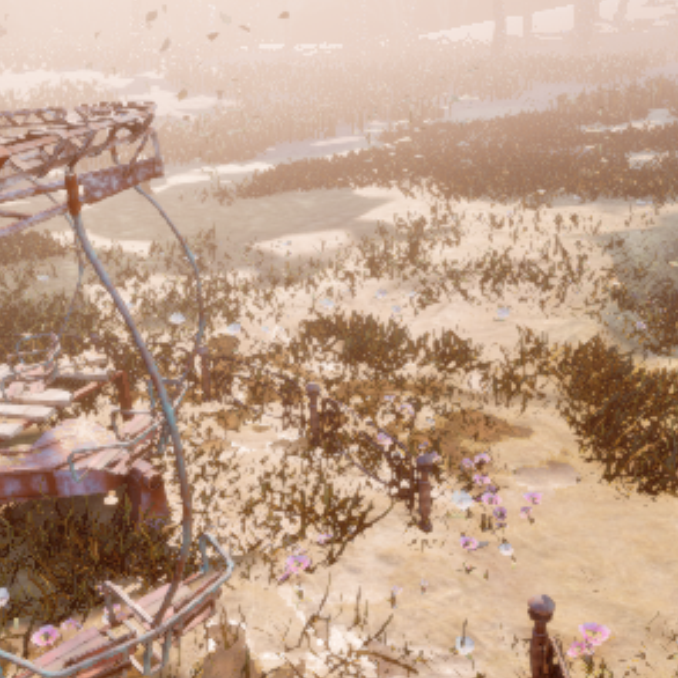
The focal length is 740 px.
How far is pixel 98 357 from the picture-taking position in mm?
9509

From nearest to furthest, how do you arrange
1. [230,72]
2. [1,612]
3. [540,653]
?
[540,653] → [1,612] → [230,72]

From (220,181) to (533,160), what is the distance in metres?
9.58

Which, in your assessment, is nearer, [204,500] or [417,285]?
[204,500]

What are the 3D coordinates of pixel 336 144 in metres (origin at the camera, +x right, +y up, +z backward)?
(-0.36, 7.98, -31.47)

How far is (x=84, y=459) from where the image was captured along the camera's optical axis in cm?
706

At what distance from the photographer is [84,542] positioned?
675cm

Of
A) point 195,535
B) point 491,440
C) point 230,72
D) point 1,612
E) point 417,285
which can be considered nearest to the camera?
point 1,612

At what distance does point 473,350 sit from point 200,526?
17.9 ft

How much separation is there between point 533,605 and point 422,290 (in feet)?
29.2

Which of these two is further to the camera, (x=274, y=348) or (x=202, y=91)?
(x=202, y=91)

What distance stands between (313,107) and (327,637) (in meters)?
37.4

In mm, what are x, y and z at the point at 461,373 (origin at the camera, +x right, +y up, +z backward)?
(1544, -491, -10491)

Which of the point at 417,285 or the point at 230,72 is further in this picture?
the point at 230,72

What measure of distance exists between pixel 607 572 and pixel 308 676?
2697mm

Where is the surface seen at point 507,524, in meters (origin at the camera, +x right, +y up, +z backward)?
(1.48, -1.72, -7.22)

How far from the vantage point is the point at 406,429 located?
8.91 m

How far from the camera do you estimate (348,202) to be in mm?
19823

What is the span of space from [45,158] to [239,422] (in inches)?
174

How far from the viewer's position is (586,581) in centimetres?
645

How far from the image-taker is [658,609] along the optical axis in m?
6.14

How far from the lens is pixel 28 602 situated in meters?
6.03

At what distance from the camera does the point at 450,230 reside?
16464 millimetres
